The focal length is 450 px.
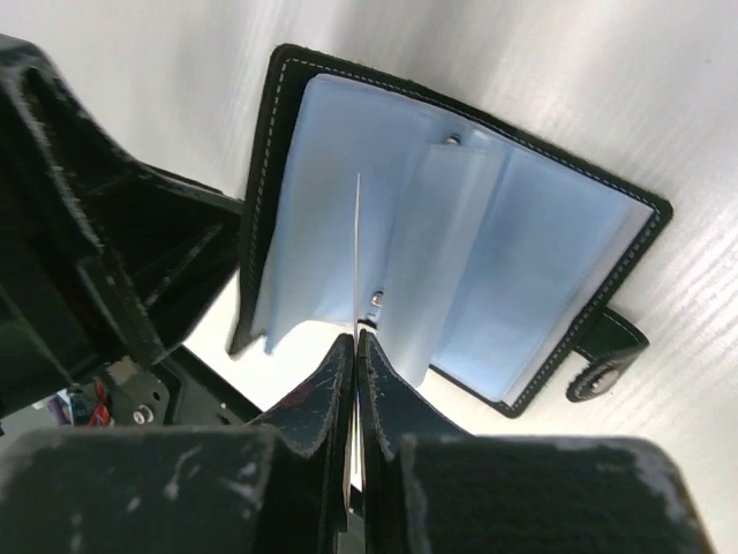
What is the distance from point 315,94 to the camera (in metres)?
0.15

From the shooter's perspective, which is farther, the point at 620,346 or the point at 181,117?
the point at 181,117

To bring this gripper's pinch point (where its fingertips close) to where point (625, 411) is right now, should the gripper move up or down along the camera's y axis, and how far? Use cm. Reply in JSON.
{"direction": "down", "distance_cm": 3.0}

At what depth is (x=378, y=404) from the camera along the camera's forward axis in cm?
8.8

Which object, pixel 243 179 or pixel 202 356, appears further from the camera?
pixel 202 356

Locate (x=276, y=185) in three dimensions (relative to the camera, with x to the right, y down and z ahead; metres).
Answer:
(-0.035, -0.036, 0.169)

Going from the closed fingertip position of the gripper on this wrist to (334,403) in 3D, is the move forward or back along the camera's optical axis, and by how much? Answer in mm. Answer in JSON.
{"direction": "back", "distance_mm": 61}

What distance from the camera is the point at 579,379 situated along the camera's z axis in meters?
0.17

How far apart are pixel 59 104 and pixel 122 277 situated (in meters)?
0.05

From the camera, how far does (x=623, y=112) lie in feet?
0.48

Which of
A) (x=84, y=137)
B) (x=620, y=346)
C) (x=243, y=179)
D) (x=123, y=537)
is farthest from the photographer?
(x=243, y=179)

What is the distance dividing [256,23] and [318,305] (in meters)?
0.13

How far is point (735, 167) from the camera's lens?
0.450 ft

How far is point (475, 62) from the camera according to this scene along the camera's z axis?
0.531 feet

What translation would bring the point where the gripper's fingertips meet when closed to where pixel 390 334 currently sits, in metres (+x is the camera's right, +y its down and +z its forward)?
(0.013, 0.002, 0.037)

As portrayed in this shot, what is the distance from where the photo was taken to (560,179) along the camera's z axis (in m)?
0.15

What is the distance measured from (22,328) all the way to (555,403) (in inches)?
7.36

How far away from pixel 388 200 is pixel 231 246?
0.07m

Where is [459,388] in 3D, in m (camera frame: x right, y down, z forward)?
(0.041, 0.048, 0.202)

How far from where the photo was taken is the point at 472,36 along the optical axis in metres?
0.16

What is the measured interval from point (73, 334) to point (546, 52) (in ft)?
0.57

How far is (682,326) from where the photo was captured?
15.6 centimetres

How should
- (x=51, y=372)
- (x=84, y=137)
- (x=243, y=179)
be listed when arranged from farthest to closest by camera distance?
(x=243, y=179)
(x=51, y=372)
(x=84, y=137)

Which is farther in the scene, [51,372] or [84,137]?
[51,372]

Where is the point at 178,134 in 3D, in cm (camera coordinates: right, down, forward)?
(-10.0, -7.7, 23.6)

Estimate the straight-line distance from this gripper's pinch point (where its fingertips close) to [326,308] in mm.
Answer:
49
